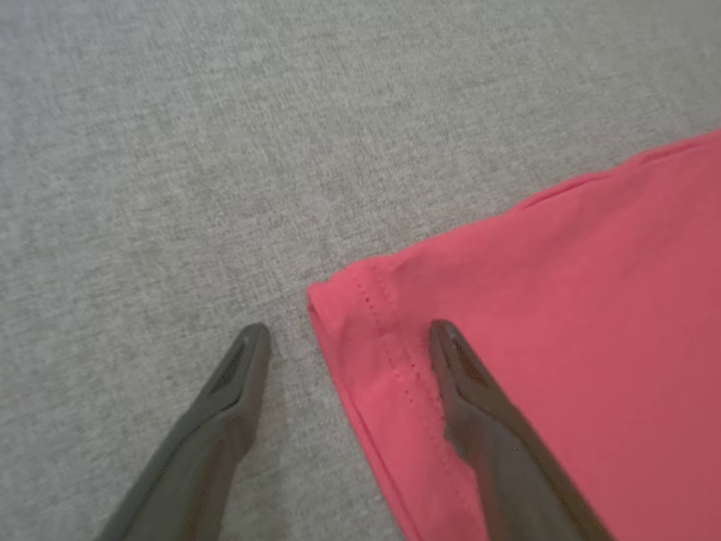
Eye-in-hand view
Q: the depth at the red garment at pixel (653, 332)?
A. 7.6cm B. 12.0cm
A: B. 12.0cm
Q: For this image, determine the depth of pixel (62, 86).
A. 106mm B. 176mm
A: A. 106mm
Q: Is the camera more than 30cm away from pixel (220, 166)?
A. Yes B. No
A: B. No
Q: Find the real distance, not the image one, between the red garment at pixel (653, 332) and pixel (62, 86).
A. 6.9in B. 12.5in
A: A. 6.9in
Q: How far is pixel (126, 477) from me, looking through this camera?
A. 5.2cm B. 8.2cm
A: B. 8.2cm
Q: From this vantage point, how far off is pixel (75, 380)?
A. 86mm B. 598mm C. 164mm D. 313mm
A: A. 86mm
